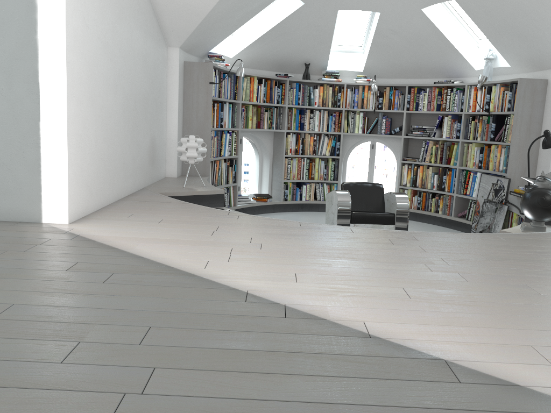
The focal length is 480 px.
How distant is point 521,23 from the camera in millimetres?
5133

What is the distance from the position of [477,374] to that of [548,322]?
0.61 meters

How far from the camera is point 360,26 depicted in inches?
779

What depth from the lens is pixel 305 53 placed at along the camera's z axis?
23.5ft

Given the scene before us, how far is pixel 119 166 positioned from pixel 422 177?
4.79 metres

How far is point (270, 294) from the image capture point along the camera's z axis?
76.7 inches

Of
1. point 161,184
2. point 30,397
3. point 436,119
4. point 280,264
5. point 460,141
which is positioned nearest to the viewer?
point 30,397

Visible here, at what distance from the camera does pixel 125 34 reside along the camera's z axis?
391cm

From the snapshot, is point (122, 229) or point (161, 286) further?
point (122, 229)

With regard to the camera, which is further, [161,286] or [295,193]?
[295,193]

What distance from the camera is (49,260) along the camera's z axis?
2261 mm

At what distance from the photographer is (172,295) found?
189 centimetres

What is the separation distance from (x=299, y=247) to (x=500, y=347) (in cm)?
132

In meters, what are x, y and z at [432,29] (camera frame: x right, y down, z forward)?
(2.10, -2.17, 6.35)

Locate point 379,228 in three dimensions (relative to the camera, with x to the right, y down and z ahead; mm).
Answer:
(1166, 404, 5343)

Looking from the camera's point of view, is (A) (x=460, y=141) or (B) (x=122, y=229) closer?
(B) (x=122, y=229)

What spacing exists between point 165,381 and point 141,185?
3.52 metres

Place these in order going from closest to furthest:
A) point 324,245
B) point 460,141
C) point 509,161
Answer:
point 324,245, point 509,161, point 460,141

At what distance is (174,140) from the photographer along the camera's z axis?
18.1 ft

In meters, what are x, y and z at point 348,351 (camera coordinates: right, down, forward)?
(0.23, 0.50, 1.49)

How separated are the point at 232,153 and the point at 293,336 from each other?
516 cm

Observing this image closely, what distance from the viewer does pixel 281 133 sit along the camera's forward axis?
737cm

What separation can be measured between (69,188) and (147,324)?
5.56 ft
